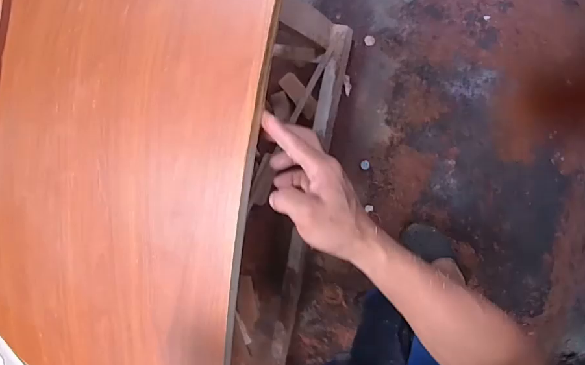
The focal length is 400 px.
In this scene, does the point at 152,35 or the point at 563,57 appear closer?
the point at 152,35

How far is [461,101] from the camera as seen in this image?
1108 millimetres

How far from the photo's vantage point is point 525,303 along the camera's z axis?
1.12 metres

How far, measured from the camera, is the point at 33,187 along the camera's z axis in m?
0.56

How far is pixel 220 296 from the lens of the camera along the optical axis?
0.41 metres

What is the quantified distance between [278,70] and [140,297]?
98.8 cm

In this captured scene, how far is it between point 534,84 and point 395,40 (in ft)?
1.47

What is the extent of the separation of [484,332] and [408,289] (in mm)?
91

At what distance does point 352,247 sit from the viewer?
368mm

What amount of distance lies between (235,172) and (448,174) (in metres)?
0.92

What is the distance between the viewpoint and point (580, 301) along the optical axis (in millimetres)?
1013

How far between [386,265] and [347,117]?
93.4cm

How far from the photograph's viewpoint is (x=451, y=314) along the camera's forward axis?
0.35 m

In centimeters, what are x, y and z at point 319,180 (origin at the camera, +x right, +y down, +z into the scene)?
(2.4, -0.2, 36.2)

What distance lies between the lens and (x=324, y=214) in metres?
0.35

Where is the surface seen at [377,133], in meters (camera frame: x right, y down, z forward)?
(0.262, -0.154, 1.217)

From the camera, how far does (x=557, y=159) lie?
99.7cm

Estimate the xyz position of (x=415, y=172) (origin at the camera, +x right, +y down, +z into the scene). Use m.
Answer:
(0.375, -0.032, 1.187)

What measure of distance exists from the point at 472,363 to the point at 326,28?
2.778 feet
